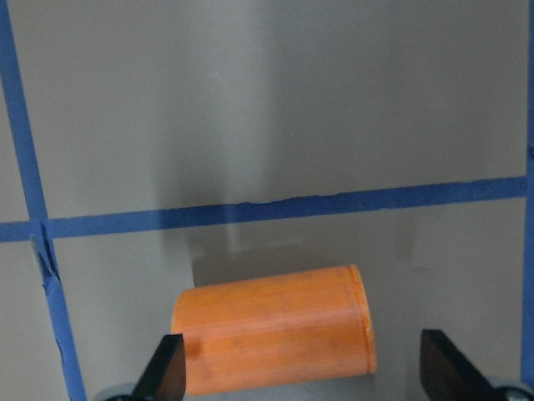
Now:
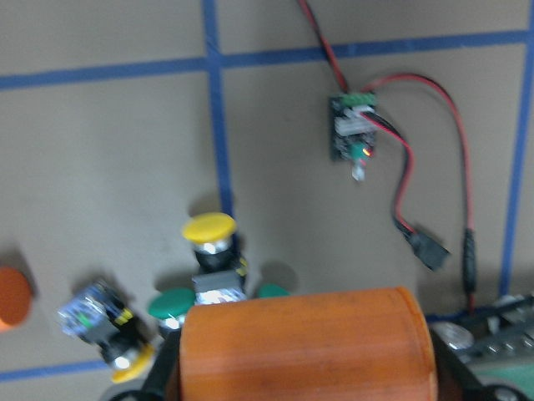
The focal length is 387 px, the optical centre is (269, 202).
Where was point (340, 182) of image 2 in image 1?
out of view
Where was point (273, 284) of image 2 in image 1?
out of view
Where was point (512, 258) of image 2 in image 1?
out of view
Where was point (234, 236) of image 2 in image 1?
out of view
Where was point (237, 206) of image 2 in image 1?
out of view
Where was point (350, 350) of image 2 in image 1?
moved
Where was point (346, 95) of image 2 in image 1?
out of view
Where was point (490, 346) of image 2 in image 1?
out of view
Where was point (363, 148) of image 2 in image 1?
out of view
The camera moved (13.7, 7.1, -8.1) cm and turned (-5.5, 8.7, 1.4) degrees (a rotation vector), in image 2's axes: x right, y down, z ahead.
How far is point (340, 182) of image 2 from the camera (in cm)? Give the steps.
Same point in image 1: out of view, so can't triangulate
Estimated depth ≈ 31.0 cm
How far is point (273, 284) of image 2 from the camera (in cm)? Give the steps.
Same point in image 1: out of view, so can't triangulate
Estimated depth ≈ 32.9 cm
